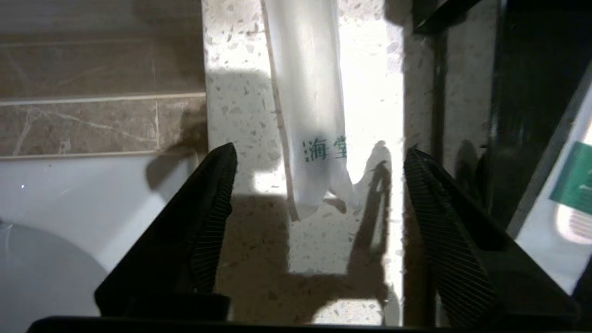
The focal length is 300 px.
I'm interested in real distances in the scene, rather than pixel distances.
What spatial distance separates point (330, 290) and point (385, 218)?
0.045m

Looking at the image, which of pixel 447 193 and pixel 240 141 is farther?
pixel 240 141

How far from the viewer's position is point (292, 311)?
0.497ft

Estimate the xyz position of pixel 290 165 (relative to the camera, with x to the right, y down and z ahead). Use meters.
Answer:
(-0.003, -0.001, 0.146)

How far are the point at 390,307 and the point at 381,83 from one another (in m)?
0.112

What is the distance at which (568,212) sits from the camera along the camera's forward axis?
139 millimetres

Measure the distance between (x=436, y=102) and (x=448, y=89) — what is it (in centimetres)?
1.1

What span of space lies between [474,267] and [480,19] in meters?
0.089

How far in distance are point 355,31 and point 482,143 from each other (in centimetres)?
7.7

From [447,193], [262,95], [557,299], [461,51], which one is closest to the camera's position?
[557,299]

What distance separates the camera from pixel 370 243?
150 mm

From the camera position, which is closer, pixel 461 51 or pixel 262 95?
pixel 461 51

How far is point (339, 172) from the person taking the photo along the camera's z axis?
14.7 cm

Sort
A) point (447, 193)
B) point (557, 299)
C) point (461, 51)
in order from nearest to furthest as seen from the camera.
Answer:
point (557, 299)
point (447, 193)
point (461, 51)

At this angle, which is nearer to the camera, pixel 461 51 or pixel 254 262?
pixel 461 51

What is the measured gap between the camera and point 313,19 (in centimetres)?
14.1

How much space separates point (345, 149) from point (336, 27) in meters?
0.057

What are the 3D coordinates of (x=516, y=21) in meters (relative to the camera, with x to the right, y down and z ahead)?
(0.097, -0.064, 0.132)

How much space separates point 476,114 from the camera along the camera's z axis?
11.3cm

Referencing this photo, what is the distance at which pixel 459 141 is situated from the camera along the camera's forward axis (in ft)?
0.419

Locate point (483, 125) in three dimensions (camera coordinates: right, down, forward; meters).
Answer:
(0.067, -0.016, 0.108)

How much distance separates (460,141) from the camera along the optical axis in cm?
12.6

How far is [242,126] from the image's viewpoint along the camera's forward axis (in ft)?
0.476
